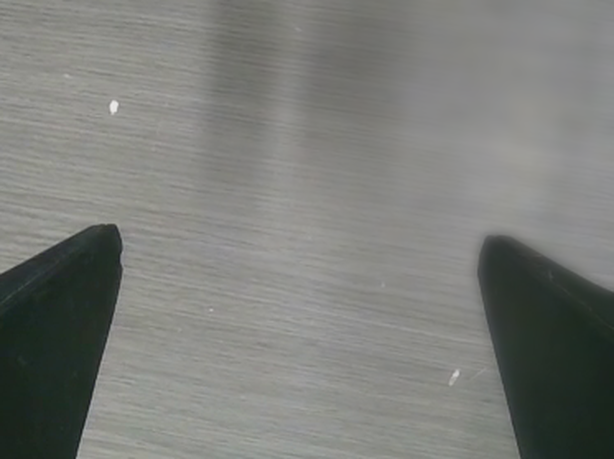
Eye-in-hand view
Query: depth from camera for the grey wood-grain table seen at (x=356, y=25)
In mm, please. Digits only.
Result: 241
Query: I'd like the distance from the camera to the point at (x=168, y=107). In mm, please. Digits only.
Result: 259
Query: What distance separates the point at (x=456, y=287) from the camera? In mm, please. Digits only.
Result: 275
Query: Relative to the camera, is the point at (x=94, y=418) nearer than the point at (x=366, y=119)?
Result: no
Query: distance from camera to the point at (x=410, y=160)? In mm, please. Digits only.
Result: 258
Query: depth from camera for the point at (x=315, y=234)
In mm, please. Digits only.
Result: 272
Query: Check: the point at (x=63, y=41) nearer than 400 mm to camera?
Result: yes
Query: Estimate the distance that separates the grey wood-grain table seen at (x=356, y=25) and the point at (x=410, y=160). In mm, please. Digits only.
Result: 58
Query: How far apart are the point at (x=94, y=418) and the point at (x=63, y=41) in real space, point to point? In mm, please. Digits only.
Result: 176
